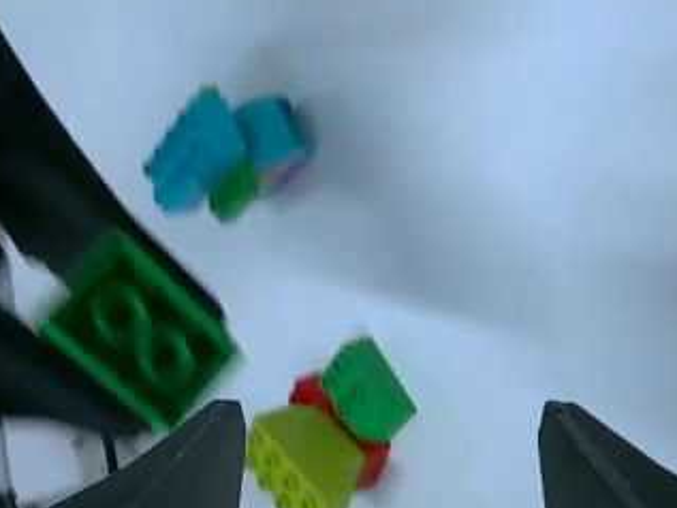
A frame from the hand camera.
What's the depth of the point at [212, 342] in this frame (cm)? No need to be exact. Number only. 24
How far into the scene is the point at [218, 282], counting from the camera (cm)? No need to be exact. Number only. 55
What distance is the point at [82, 82] from the camera at (cm)? No need to be exact. Number only. 66
Range to the point at [481, 84] (cm)? No need to be exact. Number only. 36
So how far away from us is the point at [447, 45] in this picture (cm)? No need to be exact. Number only. 37
